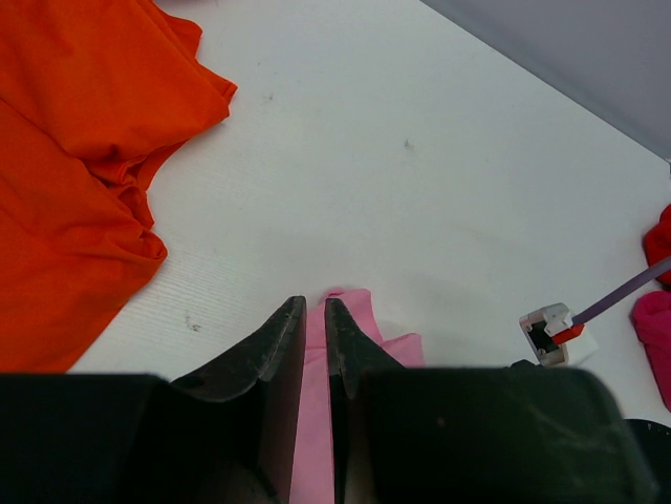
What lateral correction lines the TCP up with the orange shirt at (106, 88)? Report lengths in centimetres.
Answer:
19.0 centimetres left
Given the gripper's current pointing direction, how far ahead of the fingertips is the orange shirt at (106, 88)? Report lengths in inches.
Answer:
9.9 inches
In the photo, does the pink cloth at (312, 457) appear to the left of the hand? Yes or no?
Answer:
Yes
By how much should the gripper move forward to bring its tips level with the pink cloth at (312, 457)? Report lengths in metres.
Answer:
0.018 metres
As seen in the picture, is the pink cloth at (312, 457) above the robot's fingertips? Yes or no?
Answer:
No
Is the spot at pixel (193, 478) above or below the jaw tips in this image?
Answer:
Below
